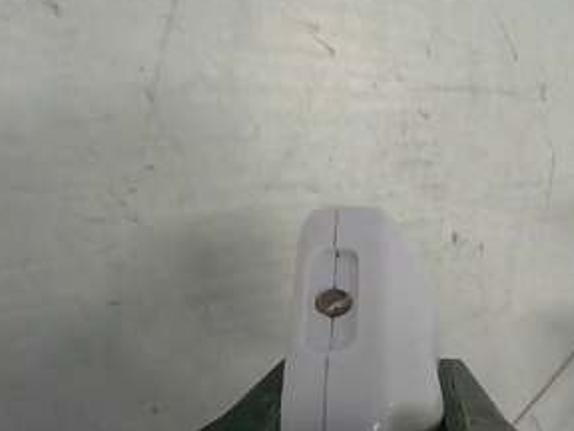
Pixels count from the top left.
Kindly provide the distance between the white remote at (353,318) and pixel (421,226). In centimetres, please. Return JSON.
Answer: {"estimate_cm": 11.5}
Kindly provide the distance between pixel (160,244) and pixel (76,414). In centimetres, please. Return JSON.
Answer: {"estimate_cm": 4.0}
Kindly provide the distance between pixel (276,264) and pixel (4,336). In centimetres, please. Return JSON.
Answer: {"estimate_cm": 6.2}
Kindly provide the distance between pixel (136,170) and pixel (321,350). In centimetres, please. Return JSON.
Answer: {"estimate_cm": 8.5}
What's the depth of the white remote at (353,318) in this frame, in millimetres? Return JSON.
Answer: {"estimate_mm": 106}
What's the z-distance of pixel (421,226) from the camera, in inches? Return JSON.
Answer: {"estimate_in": 8.6}
